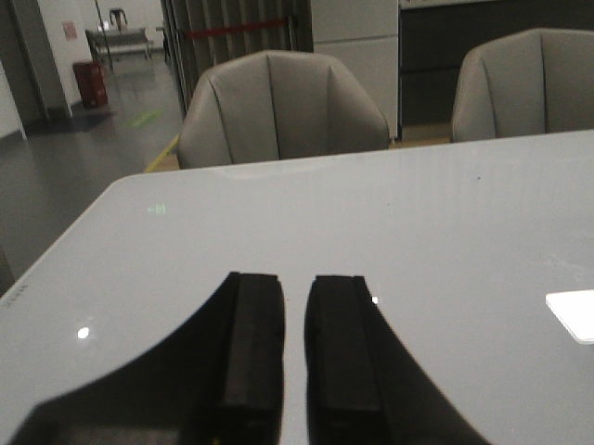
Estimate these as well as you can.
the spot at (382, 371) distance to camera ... 7.9 centimetres.
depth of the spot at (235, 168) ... 88.9 centimetres.
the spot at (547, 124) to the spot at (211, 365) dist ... 114.1 centimetres.
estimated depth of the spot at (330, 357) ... 8.2 centimetres.
